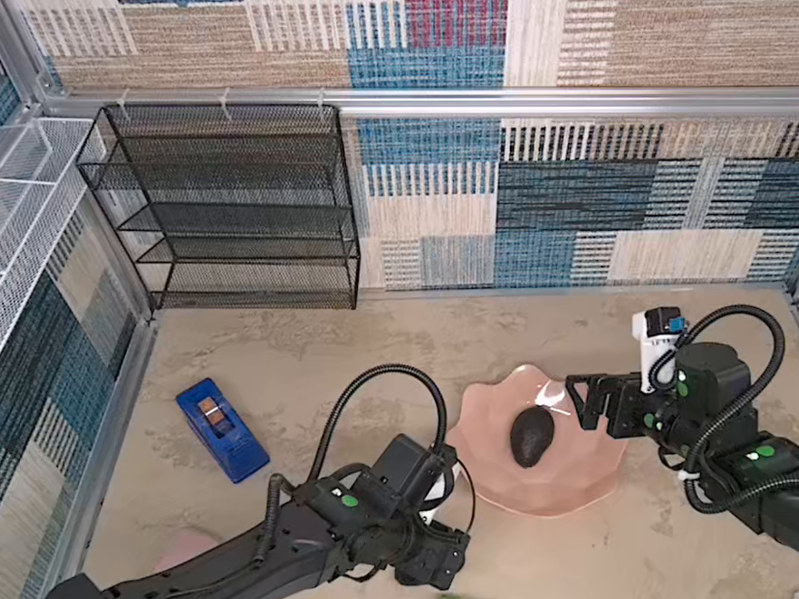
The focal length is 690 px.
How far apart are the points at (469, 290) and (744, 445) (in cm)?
70.7
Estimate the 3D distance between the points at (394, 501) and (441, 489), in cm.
6.0
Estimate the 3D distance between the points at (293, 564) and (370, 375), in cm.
24.0
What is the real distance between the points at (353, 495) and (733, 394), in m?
0.361
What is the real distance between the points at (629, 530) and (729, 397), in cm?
37.3
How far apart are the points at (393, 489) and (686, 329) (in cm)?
34.8
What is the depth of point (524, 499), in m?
0.964
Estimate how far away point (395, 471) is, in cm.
66.5
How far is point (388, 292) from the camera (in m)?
1.270
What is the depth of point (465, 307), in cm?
121.8
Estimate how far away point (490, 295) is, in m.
1.273
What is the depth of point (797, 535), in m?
0.572
